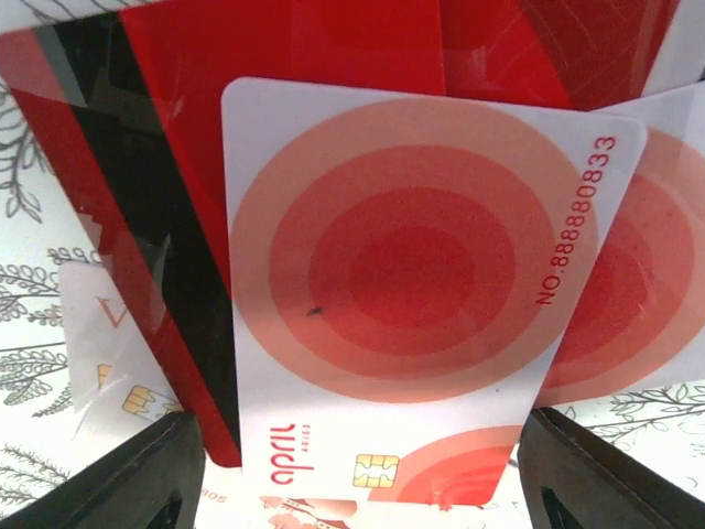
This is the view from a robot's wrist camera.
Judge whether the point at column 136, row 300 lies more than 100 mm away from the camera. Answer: no
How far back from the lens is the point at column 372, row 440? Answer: 93 mm
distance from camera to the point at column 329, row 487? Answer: 103 mm
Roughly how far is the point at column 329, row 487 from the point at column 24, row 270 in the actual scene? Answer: 73 mm
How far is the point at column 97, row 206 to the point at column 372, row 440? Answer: 64 mm
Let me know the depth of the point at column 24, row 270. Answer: 78 mm
